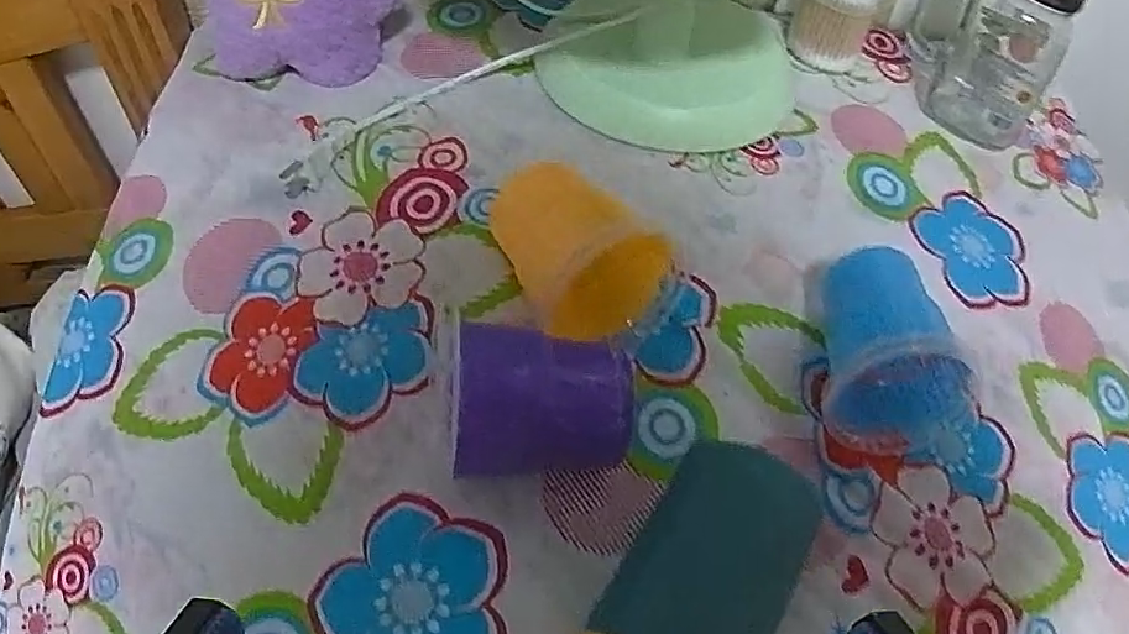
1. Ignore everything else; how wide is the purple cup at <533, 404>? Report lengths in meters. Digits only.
0.074
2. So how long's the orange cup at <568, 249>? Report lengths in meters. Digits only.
0.092
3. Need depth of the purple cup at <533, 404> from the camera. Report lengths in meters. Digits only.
0.292
